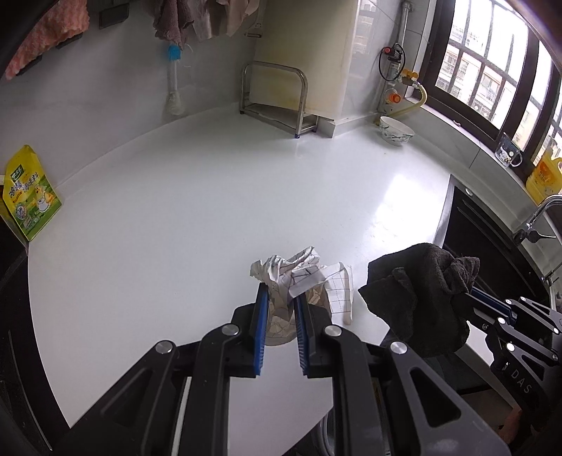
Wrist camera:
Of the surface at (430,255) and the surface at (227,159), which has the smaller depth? the surface at (430,255)
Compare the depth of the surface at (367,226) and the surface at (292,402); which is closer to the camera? the surface at (292,402)
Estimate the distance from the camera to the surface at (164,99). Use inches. around 14.5 inches
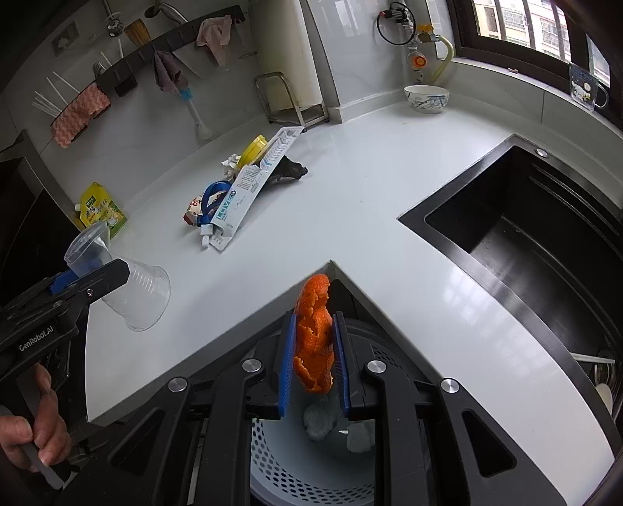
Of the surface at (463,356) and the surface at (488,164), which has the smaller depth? the surface at (463,356)
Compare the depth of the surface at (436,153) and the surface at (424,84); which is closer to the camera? the surface at (436,153)
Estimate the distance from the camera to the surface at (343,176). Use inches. around 14.0 inches
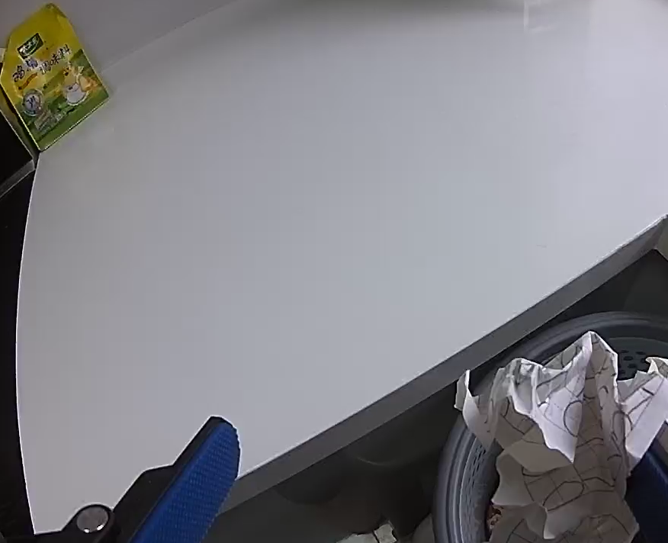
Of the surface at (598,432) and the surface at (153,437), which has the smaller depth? the surface at (598,432)
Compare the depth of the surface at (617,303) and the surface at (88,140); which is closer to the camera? the surface at (617,303)
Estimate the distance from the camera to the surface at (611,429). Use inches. around 3.4 inches
